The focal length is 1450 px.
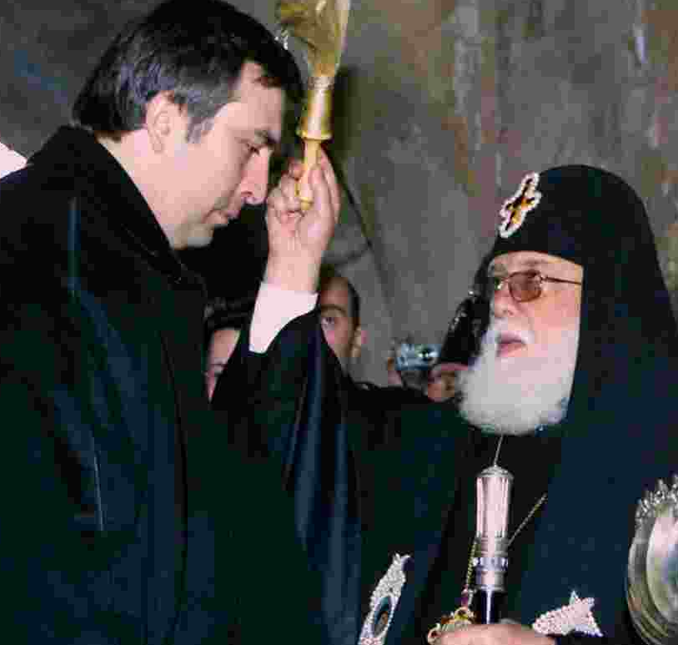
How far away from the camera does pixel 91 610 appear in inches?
86.0

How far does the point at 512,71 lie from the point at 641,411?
3.25 meters

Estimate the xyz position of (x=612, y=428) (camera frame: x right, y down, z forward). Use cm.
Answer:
(62, 24, 329)

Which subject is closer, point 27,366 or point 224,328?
point 27,366

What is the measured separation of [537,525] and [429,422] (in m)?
0.48

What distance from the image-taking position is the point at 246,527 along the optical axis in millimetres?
3022

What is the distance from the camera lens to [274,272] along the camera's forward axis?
351 centimetres

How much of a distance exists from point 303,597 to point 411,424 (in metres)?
0.82

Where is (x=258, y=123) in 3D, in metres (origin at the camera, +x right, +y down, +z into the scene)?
(-0.16, -0.40, 2.94)

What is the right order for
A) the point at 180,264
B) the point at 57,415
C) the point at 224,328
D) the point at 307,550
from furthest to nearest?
the point at 224,328
the point at 307,550
the point at 180,264
the point at 57,415

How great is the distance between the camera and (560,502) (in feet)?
10.7

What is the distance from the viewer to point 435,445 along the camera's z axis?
3751 millimetres

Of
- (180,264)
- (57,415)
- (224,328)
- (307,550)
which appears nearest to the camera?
(57,415)

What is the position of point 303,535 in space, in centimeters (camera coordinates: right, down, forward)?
(-8, 47, 323)

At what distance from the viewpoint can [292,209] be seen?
352 cm

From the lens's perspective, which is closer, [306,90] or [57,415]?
[57,415]

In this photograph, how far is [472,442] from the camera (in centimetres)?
381

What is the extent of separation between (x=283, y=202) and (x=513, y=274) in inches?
25.6

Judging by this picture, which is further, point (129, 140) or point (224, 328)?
point (224, 328)

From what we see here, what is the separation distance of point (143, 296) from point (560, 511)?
48.8 inches

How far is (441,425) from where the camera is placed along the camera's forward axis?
3.81 m

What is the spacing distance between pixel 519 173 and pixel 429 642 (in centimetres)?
327

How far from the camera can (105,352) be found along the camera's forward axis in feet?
7.58
